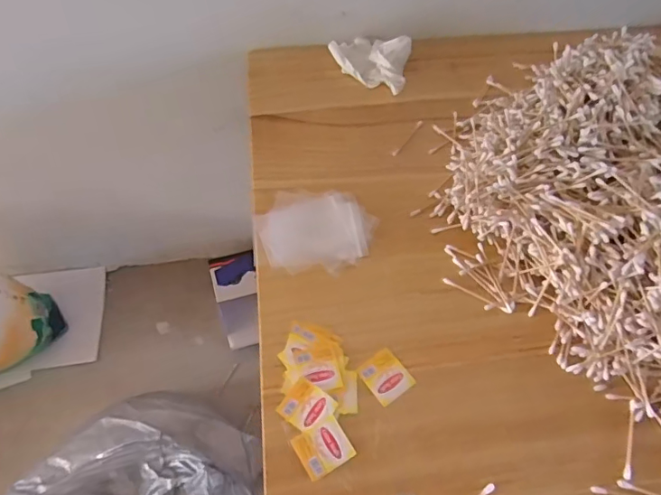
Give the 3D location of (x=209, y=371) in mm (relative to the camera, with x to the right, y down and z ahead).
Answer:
(-275, 281, 1137)

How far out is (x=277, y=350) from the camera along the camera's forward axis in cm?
49.8

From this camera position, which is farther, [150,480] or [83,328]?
[83,328]

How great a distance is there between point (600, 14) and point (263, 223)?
4.688 ft

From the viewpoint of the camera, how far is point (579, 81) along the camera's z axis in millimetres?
583

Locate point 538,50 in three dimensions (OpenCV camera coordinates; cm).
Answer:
(31.8, -30.2, 76.9)

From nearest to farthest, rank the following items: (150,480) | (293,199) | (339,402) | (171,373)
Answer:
(339,402), (293,199), (150,480), (171,373)

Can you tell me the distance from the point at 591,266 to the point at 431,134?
274 millimetres

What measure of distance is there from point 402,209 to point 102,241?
0.95 m

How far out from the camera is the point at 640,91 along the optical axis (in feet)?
1.91

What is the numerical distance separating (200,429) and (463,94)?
28.29 inches

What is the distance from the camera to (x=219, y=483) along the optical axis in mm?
750

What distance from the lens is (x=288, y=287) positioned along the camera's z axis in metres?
0.53

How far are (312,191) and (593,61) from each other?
38.0 cm

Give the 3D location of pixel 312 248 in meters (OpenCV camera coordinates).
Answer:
(-0.019, 0.001, 0.555)

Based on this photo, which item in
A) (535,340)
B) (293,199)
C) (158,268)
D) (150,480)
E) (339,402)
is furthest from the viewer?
(158,268)

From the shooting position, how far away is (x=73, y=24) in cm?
128.9

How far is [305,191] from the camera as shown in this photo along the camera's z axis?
607 millimetres

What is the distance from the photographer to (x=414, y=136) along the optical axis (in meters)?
0.67

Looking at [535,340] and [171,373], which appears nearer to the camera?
[535,340]

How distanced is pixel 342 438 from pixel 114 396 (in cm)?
81.6

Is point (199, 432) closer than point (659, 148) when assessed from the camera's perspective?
No

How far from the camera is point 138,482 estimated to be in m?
0.83
